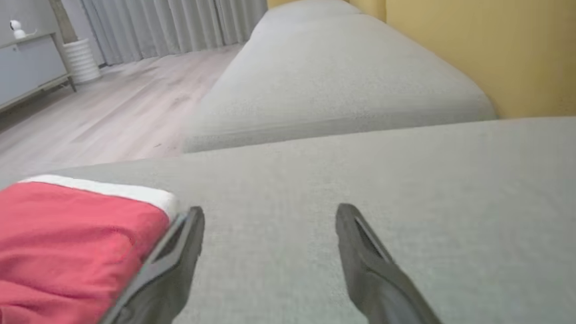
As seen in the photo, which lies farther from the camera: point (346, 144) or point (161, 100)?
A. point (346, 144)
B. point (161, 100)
B
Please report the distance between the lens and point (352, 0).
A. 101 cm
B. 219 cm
B
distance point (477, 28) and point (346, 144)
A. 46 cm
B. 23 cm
A
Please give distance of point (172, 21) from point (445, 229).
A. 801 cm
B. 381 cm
B
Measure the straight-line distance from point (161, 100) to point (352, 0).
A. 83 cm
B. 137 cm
B
